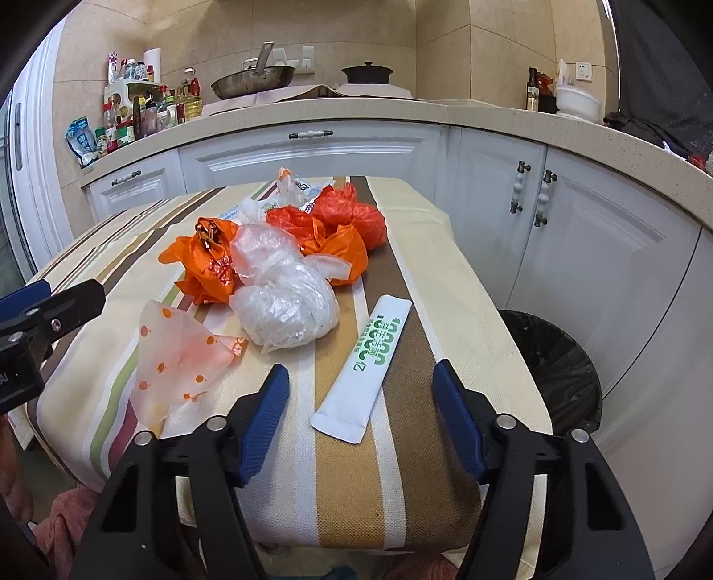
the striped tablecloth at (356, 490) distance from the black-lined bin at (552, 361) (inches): 18.1
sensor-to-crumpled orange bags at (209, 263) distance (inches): 5.8
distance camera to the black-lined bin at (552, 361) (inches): 15.3
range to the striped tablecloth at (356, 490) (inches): 3.3
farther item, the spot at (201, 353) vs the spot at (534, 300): spot at (534, 300)
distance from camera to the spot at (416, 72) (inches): 37.3
